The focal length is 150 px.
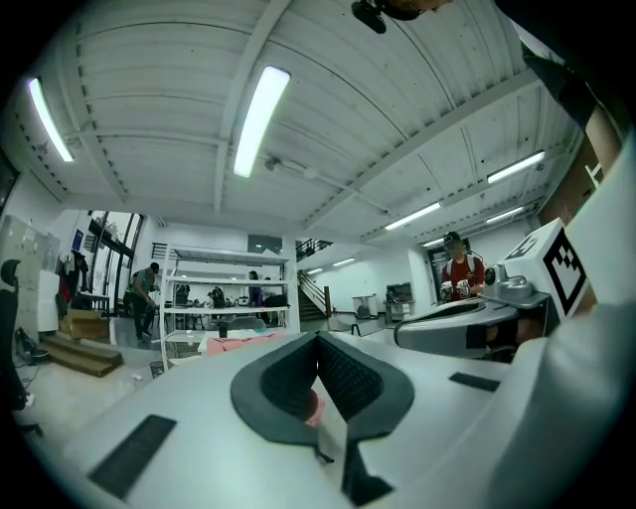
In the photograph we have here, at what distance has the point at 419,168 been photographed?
199.4 centimetres

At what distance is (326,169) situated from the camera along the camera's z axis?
2.08 meters

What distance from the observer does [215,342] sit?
3.025 feet

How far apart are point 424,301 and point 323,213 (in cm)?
469.7

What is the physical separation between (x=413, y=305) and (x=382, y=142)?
4526 mm

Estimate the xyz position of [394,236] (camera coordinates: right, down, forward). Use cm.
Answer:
(262.2, -71.9, 485.2)

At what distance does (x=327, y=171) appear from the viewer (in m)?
2.12

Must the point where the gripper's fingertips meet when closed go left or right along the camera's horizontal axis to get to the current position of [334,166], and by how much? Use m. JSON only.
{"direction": "right", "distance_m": 0.234}

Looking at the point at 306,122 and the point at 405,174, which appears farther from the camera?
the point at 405,174

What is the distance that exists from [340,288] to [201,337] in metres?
5.36

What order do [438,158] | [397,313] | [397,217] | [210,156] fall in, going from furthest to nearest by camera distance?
1. [397,313]
2. [397,217]
3. [438,158]
4. [210,156]

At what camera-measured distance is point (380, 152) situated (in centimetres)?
177.8

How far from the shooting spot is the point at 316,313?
5.81m

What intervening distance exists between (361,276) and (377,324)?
1.87 metres

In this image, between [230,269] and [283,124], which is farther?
[230,269]

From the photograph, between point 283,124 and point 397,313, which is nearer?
point 283,124

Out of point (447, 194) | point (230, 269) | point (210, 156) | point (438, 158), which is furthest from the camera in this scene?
point (230, 269)

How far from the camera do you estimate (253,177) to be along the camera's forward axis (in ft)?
6.82

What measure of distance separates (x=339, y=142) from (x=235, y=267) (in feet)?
24.56

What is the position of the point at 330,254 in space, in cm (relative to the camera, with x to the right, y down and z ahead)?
(48.1, -7.2, 586.2)

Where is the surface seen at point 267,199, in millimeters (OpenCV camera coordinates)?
(-944, -1082, 2644)

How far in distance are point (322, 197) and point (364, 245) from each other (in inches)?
103.09

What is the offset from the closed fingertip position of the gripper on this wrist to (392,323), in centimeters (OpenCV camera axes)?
(248.0, 219.9, 442.3)

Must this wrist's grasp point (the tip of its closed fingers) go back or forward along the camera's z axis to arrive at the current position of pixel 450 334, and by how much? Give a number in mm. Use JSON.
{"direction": "back", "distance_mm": 22}

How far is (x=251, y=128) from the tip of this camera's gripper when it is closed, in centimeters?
165.1

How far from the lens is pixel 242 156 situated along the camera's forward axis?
1320 millimetres

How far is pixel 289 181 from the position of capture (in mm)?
2257
